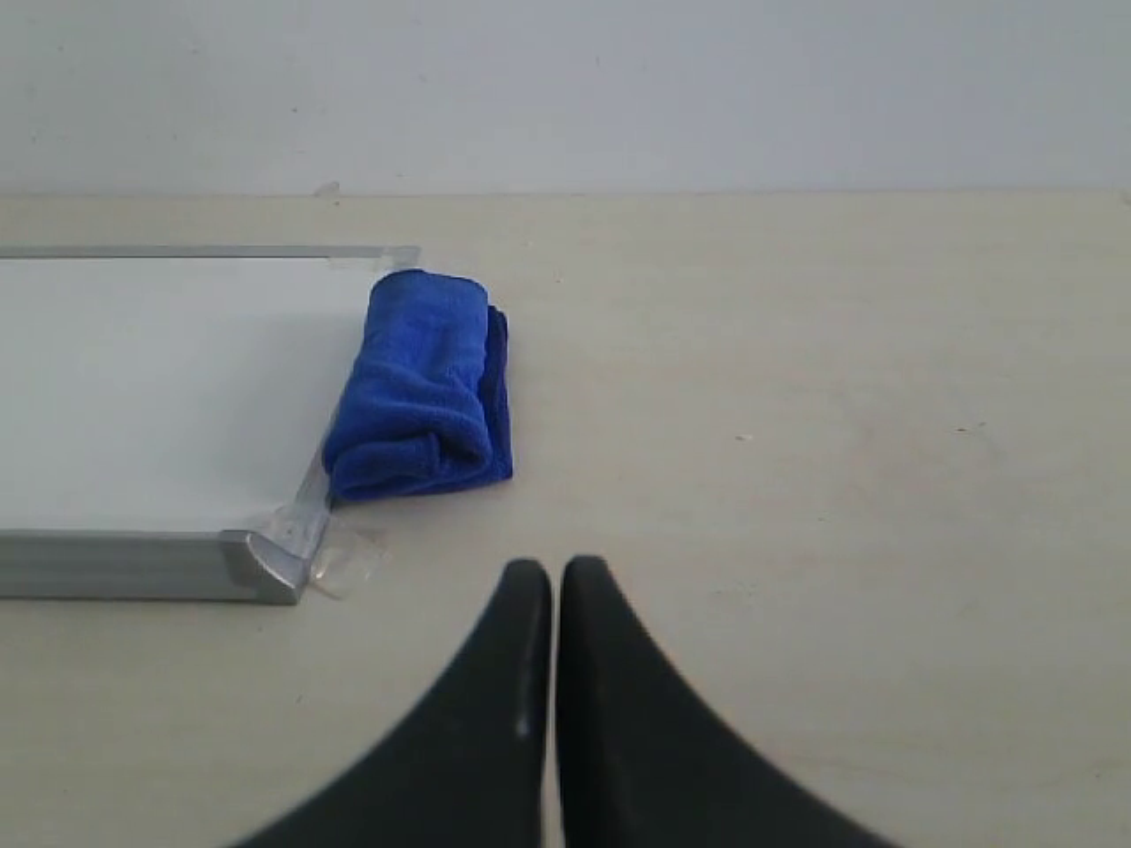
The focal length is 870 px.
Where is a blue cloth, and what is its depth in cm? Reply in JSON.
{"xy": [421, 424], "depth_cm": 37.9}
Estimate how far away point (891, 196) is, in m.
0.64
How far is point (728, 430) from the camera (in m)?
0.42
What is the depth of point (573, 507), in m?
0.38
